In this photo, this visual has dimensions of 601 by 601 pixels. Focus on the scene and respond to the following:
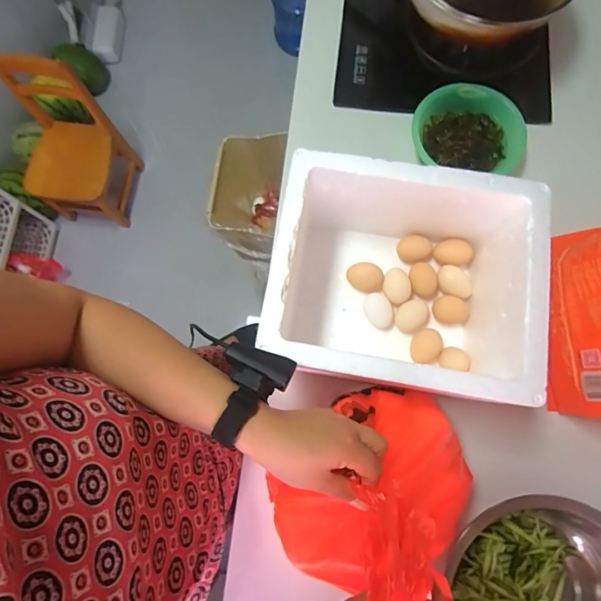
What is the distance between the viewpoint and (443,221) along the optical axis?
1.789 ft

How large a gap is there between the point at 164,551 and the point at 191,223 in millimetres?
1514

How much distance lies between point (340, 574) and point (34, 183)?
1.69 metres

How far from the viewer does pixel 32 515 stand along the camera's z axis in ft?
0.74

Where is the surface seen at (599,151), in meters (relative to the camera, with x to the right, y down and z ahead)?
(0.532, -0.265, 0.655)

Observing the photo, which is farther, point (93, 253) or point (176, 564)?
point (93, 253)

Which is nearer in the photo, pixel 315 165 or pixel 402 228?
pixel 315 165

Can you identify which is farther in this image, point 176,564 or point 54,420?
point 176,564

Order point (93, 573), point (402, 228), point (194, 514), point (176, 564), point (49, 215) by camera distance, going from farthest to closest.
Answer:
point (49, 215), point (402, 228), point (194, 514), point (176, 564), point (93, 573)

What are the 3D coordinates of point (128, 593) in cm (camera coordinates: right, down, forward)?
(-12.3, 21.0, 26.3)

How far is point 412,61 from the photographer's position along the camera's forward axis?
43.50 inches

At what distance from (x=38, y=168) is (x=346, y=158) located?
146.1cm

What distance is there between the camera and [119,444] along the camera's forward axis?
11.46 inches

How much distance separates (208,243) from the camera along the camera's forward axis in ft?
5.46

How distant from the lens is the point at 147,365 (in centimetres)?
33.6

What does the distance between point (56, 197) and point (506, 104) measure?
4.902 feet

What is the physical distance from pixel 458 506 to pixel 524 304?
10.06 inches

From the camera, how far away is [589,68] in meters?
0.69

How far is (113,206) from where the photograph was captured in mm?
1574

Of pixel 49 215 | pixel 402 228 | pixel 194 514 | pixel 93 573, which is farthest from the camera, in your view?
pixel 49 215

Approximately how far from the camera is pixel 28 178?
1432 millimetres

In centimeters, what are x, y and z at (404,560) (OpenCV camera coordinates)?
(7.0, 17.4, 24.6)

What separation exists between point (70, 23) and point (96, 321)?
2128 millimetres
